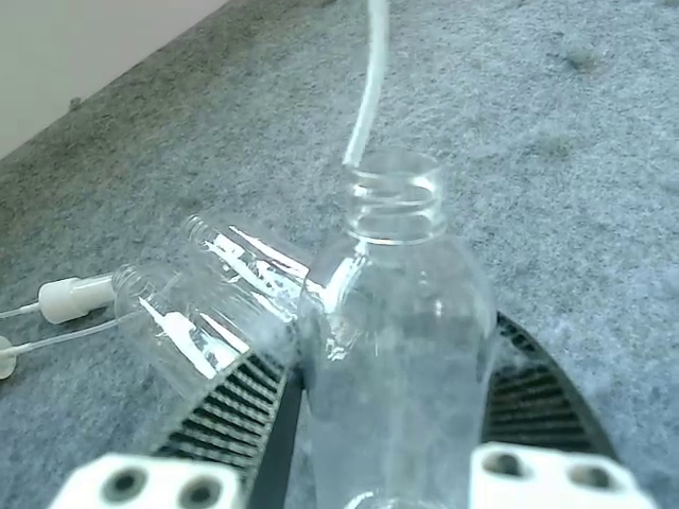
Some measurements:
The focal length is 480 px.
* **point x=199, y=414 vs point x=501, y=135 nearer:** Point x=199, y=414.
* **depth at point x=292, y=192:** 29.3 cm.
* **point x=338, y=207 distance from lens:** 27.5 cm.
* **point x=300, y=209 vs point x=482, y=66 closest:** Point x=300, y=209.
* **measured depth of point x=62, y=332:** 26.3 cm.
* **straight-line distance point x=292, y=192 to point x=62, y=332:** 15.0 cm.
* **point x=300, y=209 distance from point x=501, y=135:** 12.5 cm.
